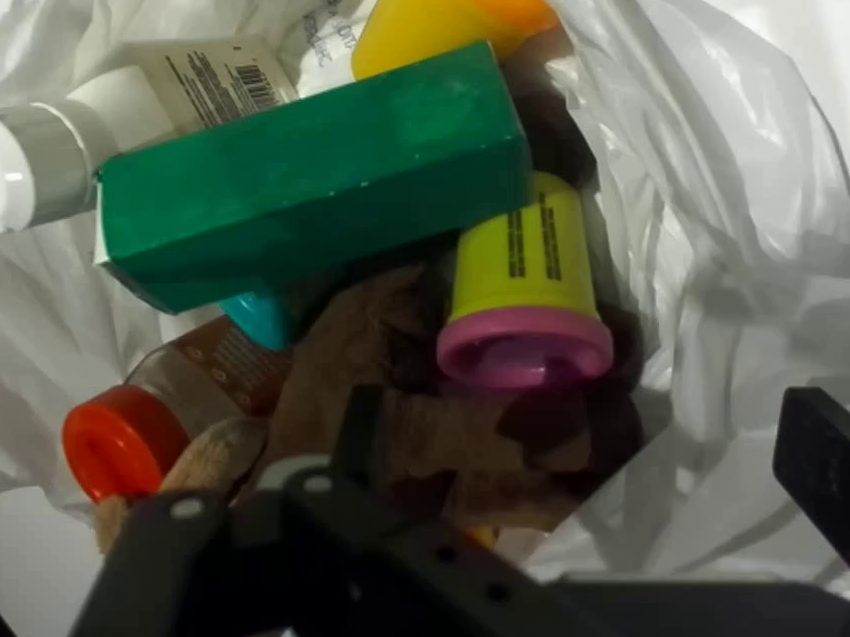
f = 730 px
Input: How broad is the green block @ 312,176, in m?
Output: 0.046 m
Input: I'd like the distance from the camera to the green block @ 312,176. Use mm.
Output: 188 mm
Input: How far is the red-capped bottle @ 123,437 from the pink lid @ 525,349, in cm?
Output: 12.3 cm
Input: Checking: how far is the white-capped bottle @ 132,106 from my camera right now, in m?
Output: 0.211 m
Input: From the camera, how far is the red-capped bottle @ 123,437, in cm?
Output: 22.0 cm
